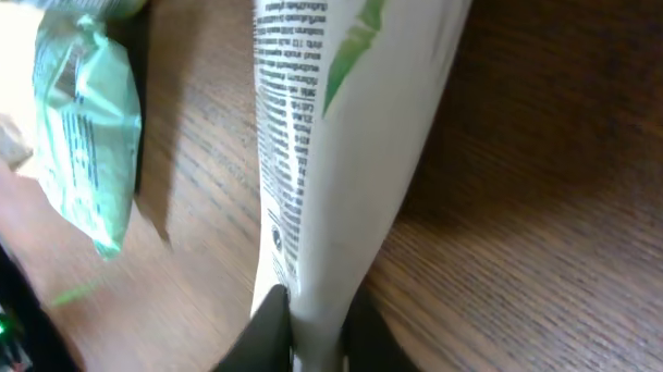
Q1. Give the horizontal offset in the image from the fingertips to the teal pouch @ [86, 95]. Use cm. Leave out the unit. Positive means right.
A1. -10

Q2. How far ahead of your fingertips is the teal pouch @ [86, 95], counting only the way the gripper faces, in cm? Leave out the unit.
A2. 9

